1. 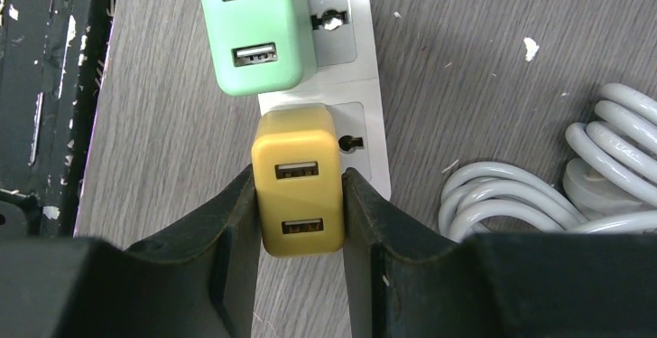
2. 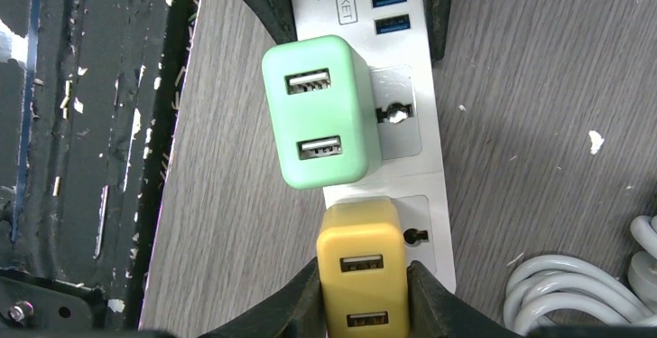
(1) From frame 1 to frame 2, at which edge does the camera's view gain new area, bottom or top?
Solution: top
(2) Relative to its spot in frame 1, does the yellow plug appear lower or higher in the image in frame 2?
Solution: lower
